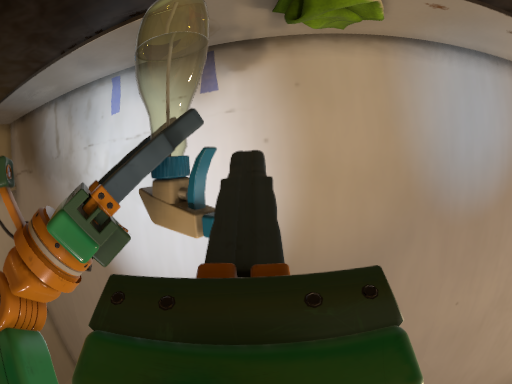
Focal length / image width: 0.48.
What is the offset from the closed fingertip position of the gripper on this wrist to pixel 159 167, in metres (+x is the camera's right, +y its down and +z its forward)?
(-0.076, 0.000, 0.030)

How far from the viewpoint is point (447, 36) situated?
0.272 meters

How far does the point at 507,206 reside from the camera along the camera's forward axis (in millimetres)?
330

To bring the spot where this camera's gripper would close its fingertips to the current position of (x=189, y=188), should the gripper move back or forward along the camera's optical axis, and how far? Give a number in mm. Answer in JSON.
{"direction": "forward", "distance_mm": 26}

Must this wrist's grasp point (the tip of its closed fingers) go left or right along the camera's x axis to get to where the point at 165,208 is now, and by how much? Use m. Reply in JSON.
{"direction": "left", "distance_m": 0.073}

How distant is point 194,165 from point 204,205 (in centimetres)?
3.5

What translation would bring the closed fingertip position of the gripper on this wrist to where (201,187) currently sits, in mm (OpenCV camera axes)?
(-39, 17, 29)

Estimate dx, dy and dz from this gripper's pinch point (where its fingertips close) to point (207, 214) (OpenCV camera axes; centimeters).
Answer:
(-3.2, 3.8, 1.9)

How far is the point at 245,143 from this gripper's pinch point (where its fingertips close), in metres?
0.274

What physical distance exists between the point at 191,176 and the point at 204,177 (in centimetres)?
1.1

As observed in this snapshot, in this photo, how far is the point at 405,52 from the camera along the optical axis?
0.338 meters

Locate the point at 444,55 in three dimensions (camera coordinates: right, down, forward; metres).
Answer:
(0.354, -0.256, 0.318)

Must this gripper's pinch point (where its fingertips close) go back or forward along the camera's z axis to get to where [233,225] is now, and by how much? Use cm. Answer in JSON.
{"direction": "back", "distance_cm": 7.0}

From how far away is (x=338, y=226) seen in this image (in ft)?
1.386

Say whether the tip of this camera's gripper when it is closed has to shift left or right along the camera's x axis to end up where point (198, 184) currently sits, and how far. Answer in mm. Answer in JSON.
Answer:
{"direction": "left", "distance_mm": 40}

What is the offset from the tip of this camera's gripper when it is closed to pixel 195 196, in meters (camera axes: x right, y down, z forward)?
(-0.043, 0.024, 0.025)

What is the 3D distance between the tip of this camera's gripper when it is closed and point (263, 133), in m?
0.269

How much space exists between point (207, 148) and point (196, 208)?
49 millimetres

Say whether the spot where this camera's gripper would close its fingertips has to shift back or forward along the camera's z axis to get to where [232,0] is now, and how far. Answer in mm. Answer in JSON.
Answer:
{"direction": "forward", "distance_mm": 84}

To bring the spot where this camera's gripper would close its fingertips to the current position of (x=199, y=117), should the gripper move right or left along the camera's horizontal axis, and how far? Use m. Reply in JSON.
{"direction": "left", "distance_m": 0.042}
